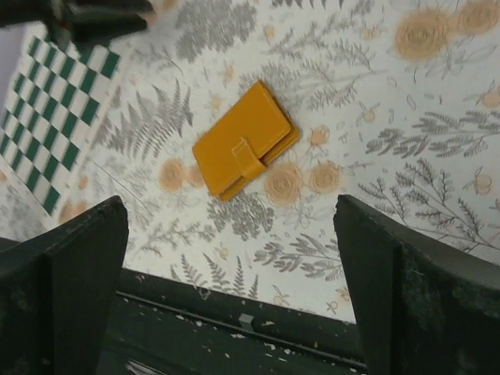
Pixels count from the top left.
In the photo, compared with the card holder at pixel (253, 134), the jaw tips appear lower.
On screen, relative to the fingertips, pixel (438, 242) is lower.
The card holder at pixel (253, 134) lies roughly 24 cm from the fingertips.
